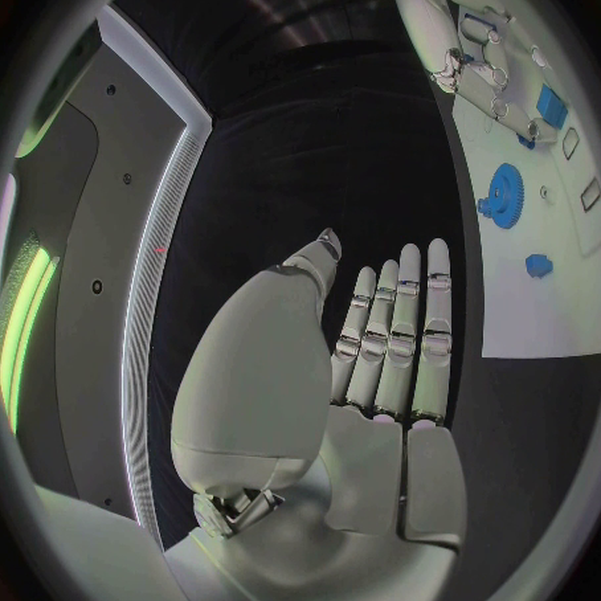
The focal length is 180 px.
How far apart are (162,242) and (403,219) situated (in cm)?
152.2

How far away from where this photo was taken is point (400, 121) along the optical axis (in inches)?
27.31

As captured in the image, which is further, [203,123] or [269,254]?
[203,123]

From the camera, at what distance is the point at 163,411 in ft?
2.88

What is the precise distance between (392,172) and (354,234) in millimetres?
321

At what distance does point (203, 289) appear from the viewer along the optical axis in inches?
35.28

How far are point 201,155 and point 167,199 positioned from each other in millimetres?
446

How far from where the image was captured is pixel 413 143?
649mm

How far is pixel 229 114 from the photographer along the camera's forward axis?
125.5cm

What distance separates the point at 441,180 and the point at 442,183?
0.043 feet

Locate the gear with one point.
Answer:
(502,192)

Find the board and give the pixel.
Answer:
[543, 314]

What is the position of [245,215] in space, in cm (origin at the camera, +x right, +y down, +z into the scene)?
(-29.1, -35.9, 88.1)

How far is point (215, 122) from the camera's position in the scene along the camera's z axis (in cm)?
132.7

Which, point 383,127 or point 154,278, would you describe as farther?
point 154,278

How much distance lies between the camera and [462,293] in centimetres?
44.3

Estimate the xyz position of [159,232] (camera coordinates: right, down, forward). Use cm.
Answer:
(-106.4, -40.6, 107.1)

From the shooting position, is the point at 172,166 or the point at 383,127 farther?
the point at 172,166

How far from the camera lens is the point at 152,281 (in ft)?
3.43
